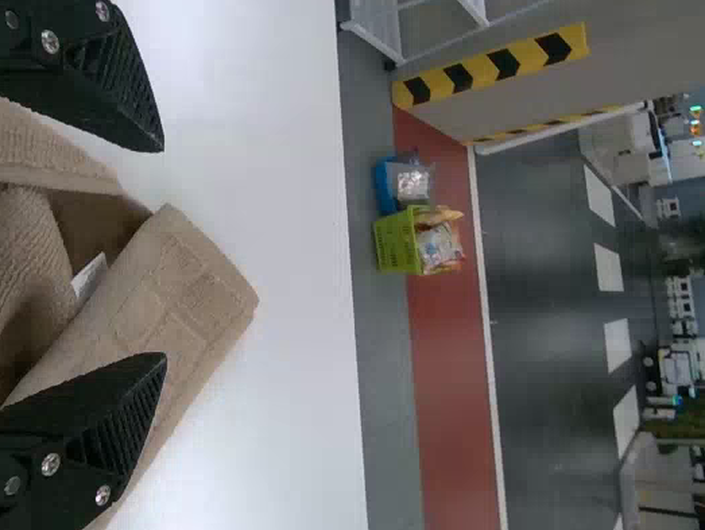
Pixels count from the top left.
Judging by eye, the spot at pixel 298,480 is 0.37 meters from the camera.
From where the picture was taken, the spot at pixel 422,258 is about 1.90 meters away.
From the viewpoint of this photo, the spot at pixel 485,332 is 2.90 meters away.
Between the spot at pixel 500,461 and the spot at pixel 367,340, the object deeper in the scene is the spot at pixel 500,461.
In this photo, of the spot at pixel 405,405 and the spot at pixel 469,208, the more distant one is the spot at pixel 469,208.
